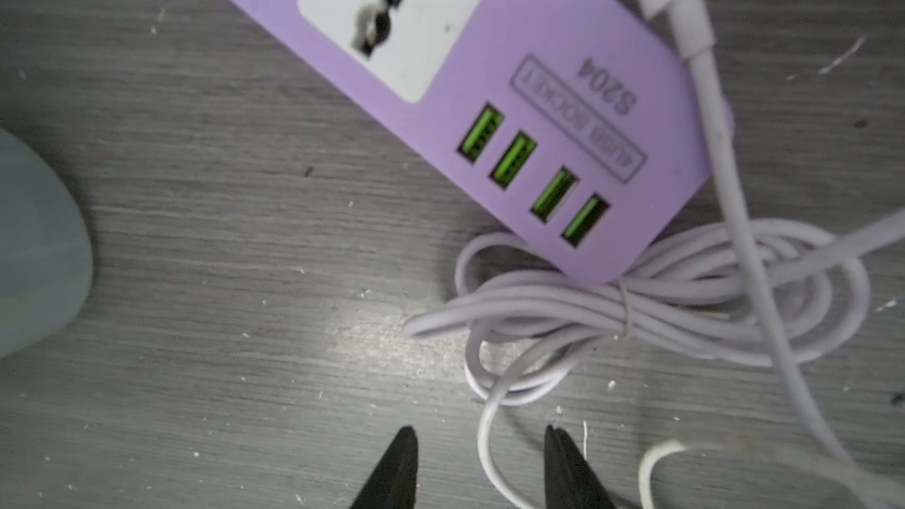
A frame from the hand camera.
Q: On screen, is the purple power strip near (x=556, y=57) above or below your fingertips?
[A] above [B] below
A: [A]
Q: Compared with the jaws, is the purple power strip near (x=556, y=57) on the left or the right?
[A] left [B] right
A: [B]
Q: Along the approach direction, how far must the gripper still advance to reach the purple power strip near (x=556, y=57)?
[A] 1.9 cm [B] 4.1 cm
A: [A]
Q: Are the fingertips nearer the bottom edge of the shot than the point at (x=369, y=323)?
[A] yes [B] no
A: [A]
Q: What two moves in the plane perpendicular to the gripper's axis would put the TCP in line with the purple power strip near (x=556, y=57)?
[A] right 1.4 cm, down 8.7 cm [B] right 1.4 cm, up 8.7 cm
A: [B]
